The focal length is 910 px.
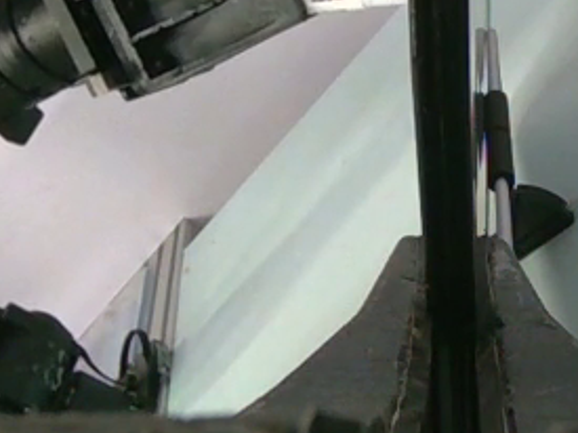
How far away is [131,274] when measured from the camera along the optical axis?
3.662 ft

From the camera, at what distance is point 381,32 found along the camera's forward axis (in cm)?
91.5

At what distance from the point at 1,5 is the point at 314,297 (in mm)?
313

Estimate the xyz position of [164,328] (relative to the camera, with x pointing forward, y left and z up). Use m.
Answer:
(0.907, 0.112, -0.105)

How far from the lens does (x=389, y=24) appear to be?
3.010 ft

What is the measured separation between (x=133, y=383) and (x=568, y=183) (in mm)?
478

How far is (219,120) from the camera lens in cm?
100.4

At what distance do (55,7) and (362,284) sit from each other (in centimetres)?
28.8

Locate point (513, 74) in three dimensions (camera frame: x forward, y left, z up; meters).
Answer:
(0.610, -0.157, 0.099)

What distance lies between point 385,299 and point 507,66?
548 mm

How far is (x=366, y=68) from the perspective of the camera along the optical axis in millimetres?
887

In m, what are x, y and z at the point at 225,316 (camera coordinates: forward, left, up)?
(0.809, 0.049, -0.084)

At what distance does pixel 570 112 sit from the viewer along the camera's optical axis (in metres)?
0.53

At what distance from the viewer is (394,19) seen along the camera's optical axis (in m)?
0.91

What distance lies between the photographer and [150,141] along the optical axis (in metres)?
1.03

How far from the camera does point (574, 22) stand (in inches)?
22.90
